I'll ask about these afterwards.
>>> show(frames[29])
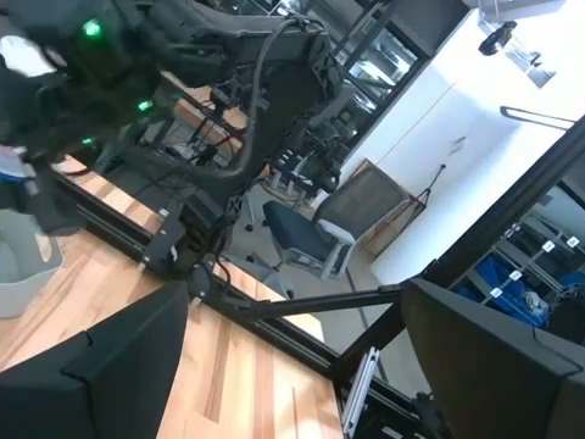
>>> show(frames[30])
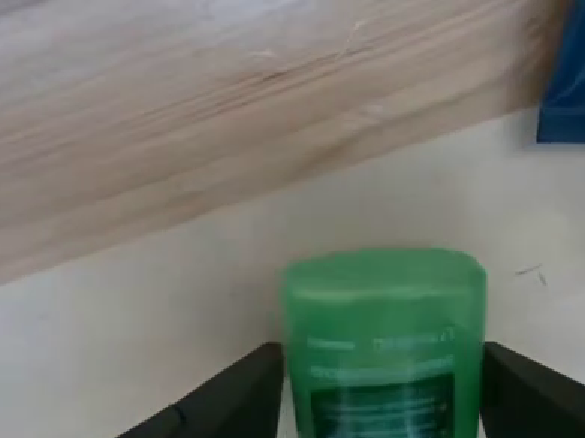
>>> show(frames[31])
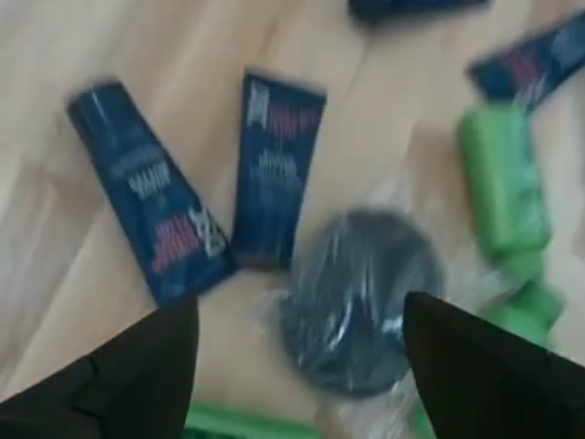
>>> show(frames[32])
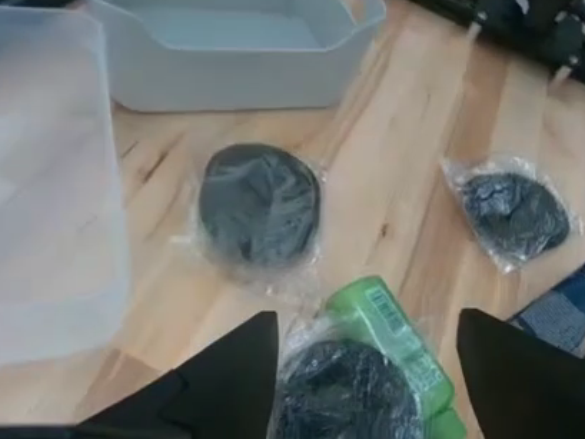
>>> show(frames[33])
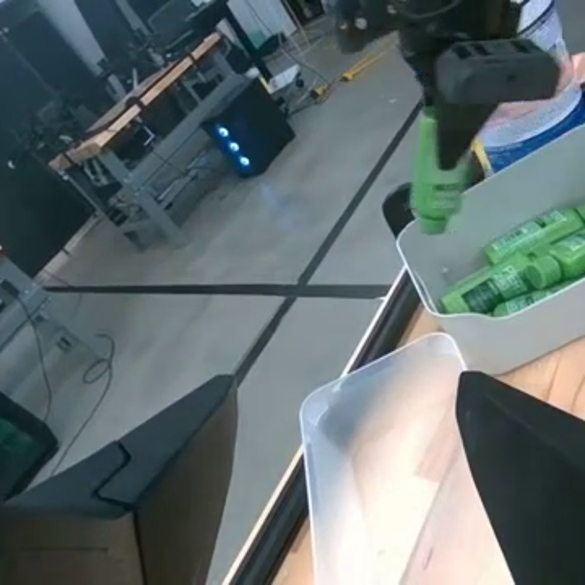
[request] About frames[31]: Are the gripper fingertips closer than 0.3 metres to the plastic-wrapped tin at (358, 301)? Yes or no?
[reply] Yes
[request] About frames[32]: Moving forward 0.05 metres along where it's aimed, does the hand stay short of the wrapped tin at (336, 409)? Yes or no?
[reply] Yes
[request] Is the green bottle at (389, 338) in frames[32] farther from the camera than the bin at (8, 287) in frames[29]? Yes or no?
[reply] No
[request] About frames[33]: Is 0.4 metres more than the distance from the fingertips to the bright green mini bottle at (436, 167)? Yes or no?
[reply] Yes
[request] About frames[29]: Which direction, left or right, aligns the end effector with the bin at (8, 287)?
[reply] left
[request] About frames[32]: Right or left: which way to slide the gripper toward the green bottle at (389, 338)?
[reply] right
